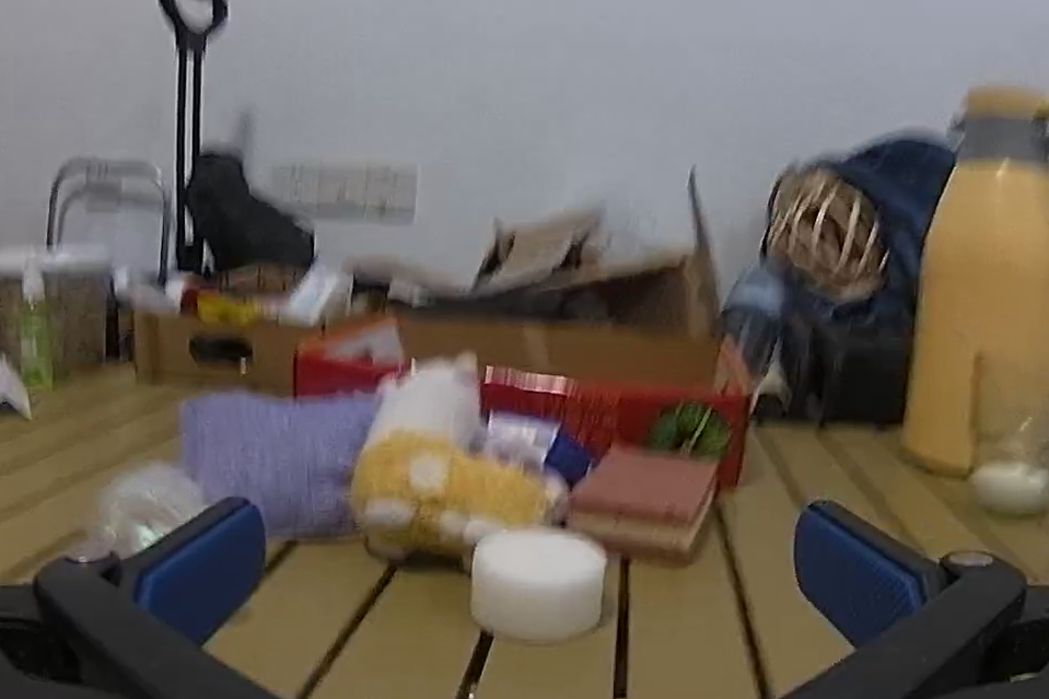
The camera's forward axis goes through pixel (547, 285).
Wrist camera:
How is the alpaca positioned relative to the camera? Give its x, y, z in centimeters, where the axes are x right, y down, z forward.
(-4.7, 8.0, 39.7)
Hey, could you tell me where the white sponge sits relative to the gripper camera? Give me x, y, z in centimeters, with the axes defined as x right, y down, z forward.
(0.2, 11.4, 33.6)
